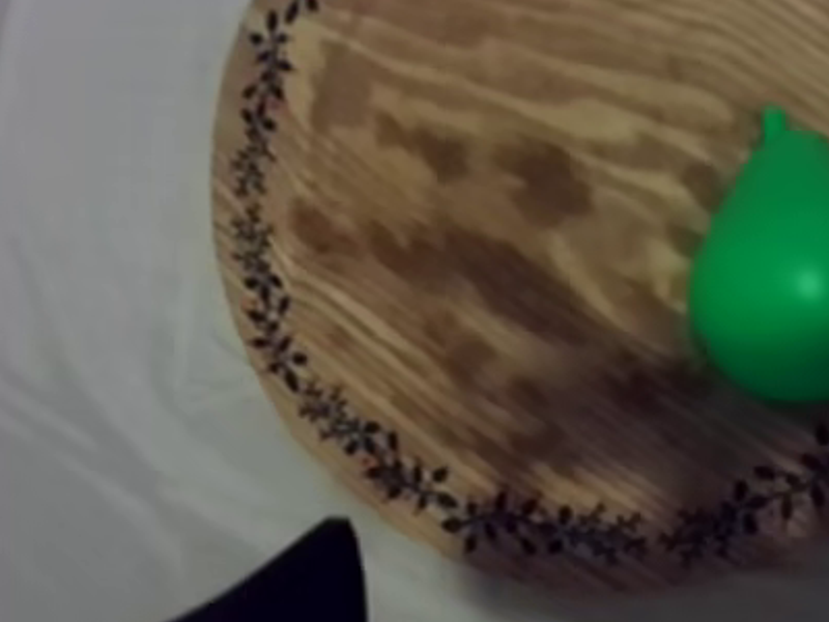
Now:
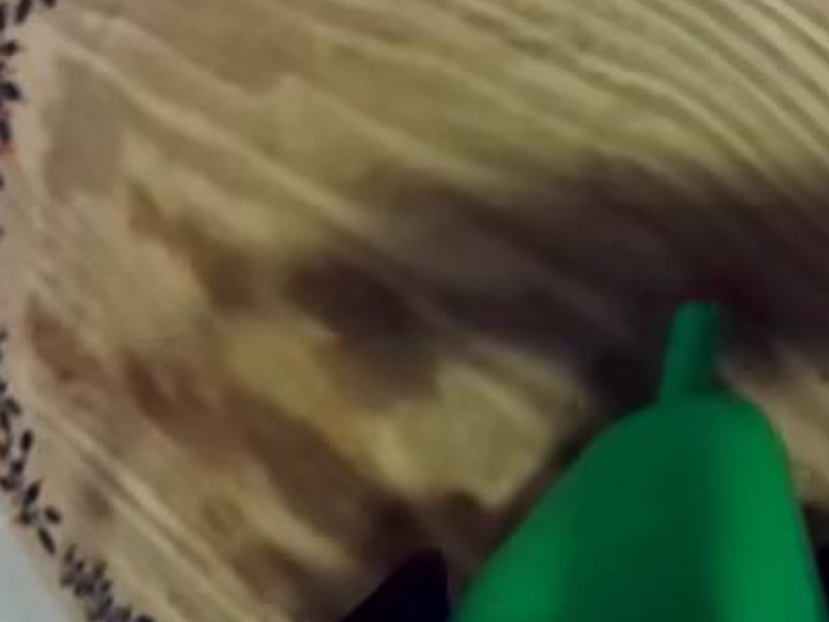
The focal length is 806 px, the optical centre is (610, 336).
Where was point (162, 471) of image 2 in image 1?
[396, 302]
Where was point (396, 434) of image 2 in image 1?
[566, 240]
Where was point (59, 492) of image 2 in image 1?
[307, 338]
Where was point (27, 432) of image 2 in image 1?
[285, 297]
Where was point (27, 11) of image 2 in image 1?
[295, 15]
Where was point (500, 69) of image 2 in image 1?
[614, 18]
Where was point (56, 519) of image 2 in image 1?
[302, 360]
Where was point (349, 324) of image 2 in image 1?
[534, 174]
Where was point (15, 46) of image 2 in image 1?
[286, 37]
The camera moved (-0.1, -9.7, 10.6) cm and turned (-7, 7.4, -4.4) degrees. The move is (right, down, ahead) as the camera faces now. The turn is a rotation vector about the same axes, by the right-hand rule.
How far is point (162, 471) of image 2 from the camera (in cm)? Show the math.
Same point in image 1: (396, 302)
Lens distortion: too large to triangulate
Depth by eye ≈ 19.4 cm
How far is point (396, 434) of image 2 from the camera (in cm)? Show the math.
Same point in image 1: (566, 240)
Lens distortion: small
Corrected for the turn = (566, 240) rotated by (7, -7.4, 4.4) degrees = (470, 128)
Parallax in y = 128 − 434 = -306 px
Pixels from centre = 128 − 336 = -208 px
Depth = (focal length × move down − pixels from centre × move ahead) ÷ parallax = (806 × (-9.7) − (-208) × 10.6) ÷ (-306) = (-7818.2 − (-2204.8)) ÷ (-306) = -5613.4 ÷ (-306) = 18.3 cm
